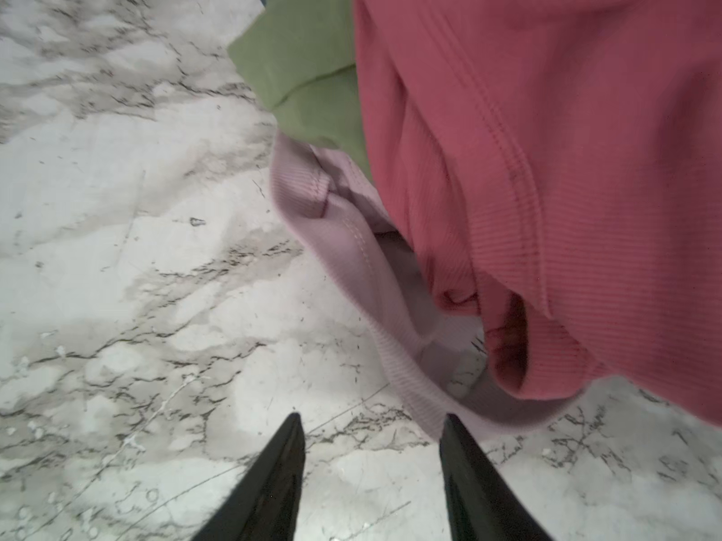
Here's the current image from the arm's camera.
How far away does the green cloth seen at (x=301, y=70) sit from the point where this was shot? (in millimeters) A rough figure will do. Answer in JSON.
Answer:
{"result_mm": 127}
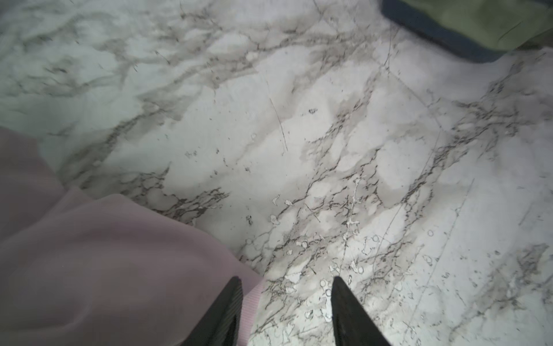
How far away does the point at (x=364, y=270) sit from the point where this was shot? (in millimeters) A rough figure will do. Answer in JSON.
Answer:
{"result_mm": 165}
